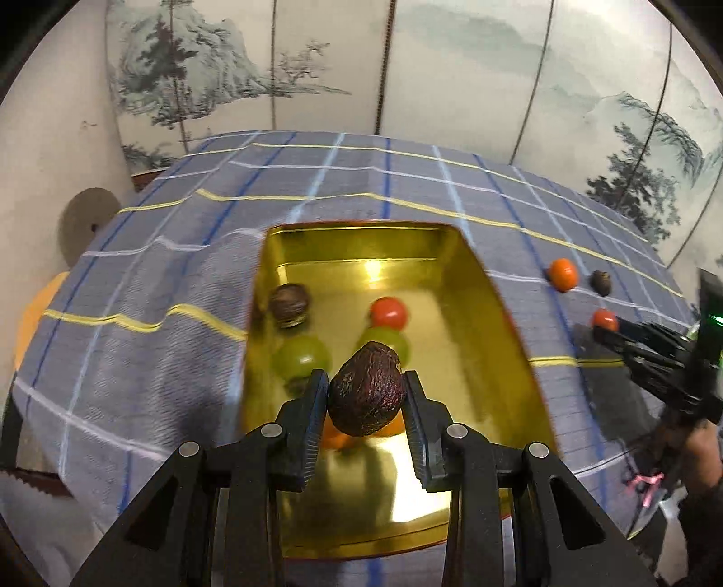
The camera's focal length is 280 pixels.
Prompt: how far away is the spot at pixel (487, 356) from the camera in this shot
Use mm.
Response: Roughly 211 millimetres

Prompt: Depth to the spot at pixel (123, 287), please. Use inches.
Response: Roughly 9 inches

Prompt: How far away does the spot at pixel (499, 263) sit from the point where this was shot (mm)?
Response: Roughly 295 millimetres

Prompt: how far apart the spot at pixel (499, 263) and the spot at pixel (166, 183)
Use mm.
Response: Roughly 551 millimetres

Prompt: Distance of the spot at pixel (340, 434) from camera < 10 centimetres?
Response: No

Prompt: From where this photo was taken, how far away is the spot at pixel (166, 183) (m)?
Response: Roughly 0.37 metres

